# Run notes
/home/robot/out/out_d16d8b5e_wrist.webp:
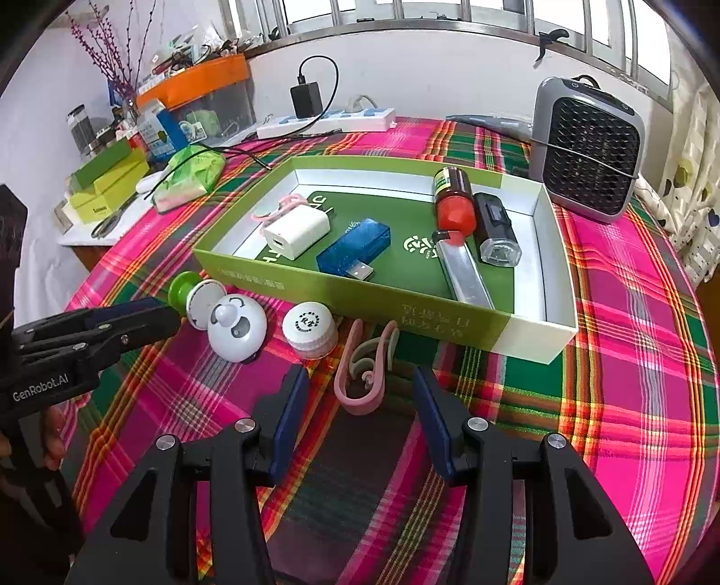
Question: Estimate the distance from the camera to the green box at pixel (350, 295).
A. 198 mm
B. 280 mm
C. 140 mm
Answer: C. 140 mm

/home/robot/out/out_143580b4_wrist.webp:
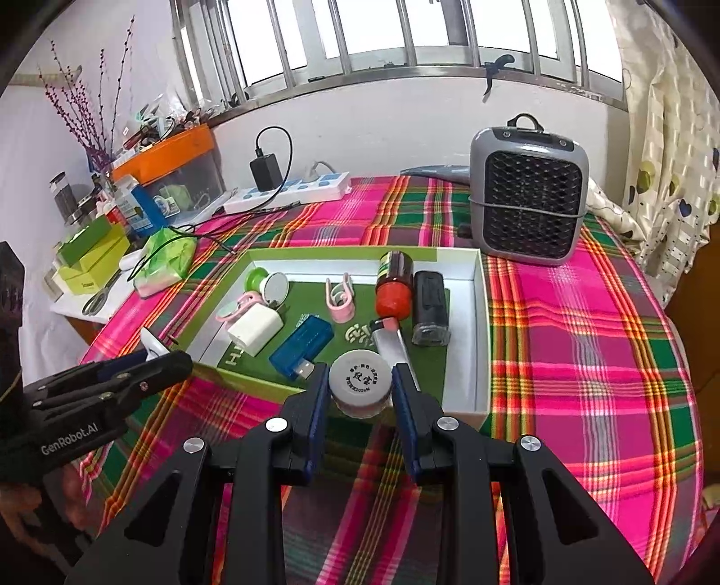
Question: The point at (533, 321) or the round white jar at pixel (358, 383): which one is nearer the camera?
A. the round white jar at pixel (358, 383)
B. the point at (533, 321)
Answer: A. the round white jar at pixel (358, 383)

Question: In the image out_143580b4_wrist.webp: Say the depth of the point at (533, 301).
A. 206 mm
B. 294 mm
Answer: A. 206 mm

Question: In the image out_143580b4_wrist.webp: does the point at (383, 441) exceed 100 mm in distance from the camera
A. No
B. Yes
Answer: B. Yes

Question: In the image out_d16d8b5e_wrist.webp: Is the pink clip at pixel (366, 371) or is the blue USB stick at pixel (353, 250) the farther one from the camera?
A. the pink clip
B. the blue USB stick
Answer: B. the blue USB stick

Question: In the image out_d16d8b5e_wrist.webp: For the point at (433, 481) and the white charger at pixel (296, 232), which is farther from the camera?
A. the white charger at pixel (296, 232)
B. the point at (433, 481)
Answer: A. the white charger at pixel (296, 232)

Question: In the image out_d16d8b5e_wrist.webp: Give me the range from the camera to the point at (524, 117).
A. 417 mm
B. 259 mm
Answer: A. 417 mm

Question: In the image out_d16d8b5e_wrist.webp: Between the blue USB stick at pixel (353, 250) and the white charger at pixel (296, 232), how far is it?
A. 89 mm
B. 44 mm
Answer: B. 44 mm

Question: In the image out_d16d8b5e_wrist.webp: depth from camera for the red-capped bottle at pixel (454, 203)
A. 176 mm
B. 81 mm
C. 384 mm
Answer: A. 176 mm

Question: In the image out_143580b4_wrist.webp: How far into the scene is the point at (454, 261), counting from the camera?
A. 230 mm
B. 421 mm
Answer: A. 230 mm

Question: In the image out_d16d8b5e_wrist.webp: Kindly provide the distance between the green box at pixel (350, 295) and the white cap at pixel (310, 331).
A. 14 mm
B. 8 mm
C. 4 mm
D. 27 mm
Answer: D. 27 mm

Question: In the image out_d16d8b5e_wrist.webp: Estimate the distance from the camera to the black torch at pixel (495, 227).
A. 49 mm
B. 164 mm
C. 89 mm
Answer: B. 164 mm

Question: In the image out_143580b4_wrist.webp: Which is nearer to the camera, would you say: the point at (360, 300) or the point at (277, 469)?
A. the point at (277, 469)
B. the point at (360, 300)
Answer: A. the point at (277, 469)

